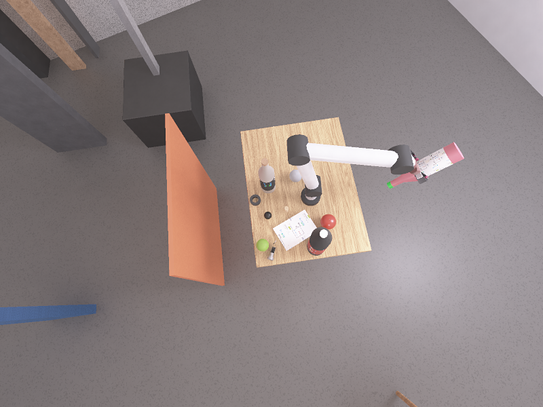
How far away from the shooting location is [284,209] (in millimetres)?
1449

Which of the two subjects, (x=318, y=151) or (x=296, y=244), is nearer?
(x=318, y=151)

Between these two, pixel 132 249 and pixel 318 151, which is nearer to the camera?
pixel 318 151

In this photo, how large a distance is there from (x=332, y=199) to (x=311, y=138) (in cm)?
36.9

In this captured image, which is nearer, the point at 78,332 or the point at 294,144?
the point at 294,144

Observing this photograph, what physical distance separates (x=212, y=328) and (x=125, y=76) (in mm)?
2047

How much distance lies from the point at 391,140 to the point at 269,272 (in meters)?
1.515

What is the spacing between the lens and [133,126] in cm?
224.8

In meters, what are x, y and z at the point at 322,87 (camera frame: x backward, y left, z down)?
(-2.678, -0.474, -1.071)

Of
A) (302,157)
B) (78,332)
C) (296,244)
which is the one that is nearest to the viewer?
(302,157)

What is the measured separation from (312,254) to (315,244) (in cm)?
21.6

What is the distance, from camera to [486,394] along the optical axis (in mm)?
1880

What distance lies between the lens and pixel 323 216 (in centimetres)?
141.8

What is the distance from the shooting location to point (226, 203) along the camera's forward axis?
2.367 metres

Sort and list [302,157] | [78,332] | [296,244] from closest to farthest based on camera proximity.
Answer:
[302,157]
[296,244]
[78,332]

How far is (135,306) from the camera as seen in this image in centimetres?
215.0

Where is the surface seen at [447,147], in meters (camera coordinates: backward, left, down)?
(-1.139, -0.693, -0.220)

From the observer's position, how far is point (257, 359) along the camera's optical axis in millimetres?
2002

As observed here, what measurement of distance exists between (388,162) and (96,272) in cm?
225.7

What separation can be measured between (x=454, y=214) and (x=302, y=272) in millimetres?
1272

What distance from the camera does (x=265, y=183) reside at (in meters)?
1.388

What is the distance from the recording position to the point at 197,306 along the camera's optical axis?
6.987ft

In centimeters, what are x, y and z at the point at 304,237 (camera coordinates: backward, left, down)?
(-142.3, -16.2, 16.9)
